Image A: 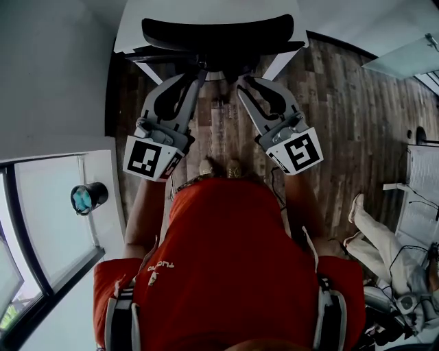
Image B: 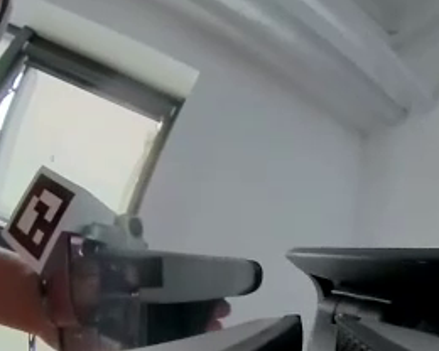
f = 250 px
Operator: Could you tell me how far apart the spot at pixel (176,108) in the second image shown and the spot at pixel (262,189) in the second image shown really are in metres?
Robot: 0.66
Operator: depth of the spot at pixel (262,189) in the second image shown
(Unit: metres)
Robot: 1.19
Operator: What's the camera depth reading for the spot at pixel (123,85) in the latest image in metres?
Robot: 1.38
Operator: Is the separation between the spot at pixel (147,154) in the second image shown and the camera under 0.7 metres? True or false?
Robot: False
